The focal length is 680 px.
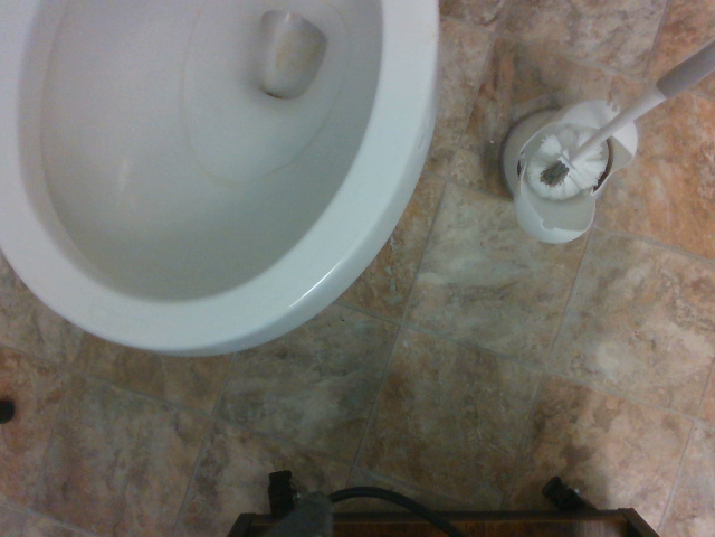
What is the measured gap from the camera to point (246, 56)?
0.761 m

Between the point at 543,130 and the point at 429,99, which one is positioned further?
the point at 543,130

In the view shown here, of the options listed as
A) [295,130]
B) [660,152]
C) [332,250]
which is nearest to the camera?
[332,250]

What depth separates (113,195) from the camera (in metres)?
0.627

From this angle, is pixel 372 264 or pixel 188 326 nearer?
pixel 188 326

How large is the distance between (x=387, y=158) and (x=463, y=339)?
434 mm

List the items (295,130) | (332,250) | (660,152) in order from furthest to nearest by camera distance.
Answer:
(660,152)
(295,130)
(332,250)

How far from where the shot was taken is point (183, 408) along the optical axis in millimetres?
902

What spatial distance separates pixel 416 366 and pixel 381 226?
0.413 meters

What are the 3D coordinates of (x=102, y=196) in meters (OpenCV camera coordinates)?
(-0.232, -0.058, 0.617)

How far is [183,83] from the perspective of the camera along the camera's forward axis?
0.704 metres

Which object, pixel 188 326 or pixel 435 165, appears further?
pixel 435 165

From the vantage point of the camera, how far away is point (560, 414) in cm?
88.1

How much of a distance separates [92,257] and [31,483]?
50.3cm

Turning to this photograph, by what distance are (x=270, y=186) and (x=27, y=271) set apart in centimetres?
23.7

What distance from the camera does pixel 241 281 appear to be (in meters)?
0.530

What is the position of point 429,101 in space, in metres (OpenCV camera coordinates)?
(0.054, -0.121, 0.513)

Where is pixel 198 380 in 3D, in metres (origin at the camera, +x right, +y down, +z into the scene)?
(-0.212, 0.159, 0.901)

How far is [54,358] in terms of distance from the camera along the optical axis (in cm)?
90.8

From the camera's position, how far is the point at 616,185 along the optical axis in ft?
2.880

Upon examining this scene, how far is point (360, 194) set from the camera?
509 millimetres

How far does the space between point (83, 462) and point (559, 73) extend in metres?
0.805

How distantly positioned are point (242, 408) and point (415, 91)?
54.1 cm
